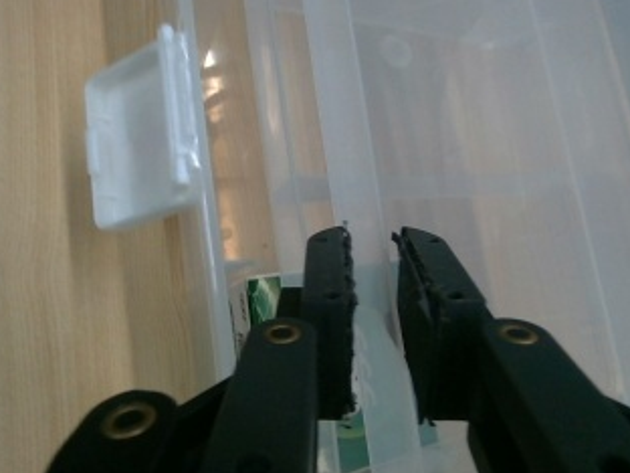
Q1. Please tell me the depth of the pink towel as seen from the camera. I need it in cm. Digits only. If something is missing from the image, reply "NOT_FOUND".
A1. NOT_FOUND

Q2. I'd like the distance from the camera to the white latch. I need it in cm. Digits only. If something is missing from the image, reply "NOT_FOUND".
A2. 18.0

Q3. What depth would a depth sensor at the camera report for point column 122, row 55, in cm? Digits only.
A3. 25.4

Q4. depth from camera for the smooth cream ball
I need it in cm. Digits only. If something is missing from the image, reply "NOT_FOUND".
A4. NOT_FOUND

